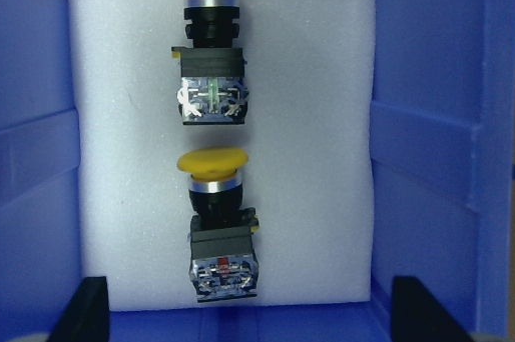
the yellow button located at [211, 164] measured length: 4 centimeters
